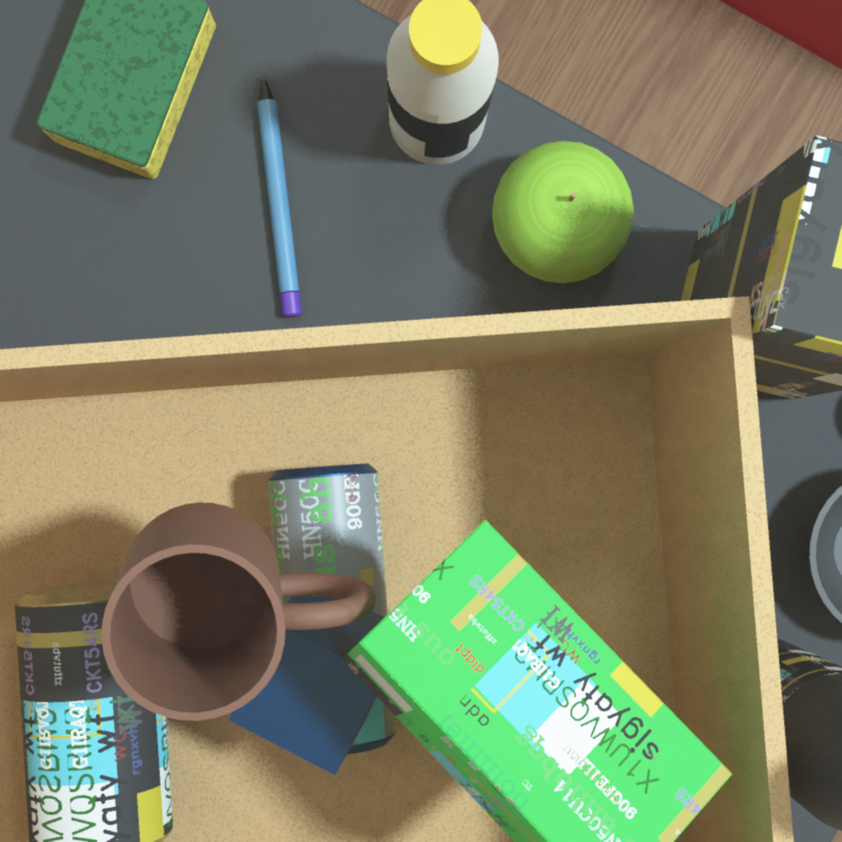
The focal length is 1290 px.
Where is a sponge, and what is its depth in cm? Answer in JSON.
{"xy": [127, 79], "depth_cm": 62.7}
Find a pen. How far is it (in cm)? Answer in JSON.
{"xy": [278, 202], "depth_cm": 64.9}
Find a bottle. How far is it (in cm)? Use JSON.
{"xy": [440, 80], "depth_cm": 54.7}
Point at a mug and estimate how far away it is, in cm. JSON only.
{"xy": [211, 612], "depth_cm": 54.5}
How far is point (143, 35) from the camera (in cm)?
62.8
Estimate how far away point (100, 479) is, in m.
0.649
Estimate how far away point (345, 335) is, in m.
0.486
